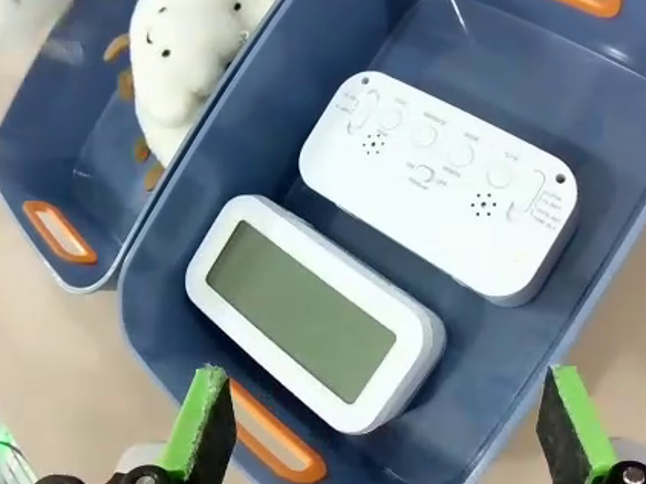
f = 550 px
<question>How far is pixel <452, 39> away from pixel <72, 438> (centimetres)?</question>
<answer>About 42.0 cm.</answer>
<question>What's the range from the camera to pixel <72, 438> (centimetres)?</question>
<answer>About 41.6 cm.</answer>
<question>Distance from camera: which is greater, pixel <508, 202> or pixel <126, 48>?</question>
<answer>Pixel <126, 48>.</answer>
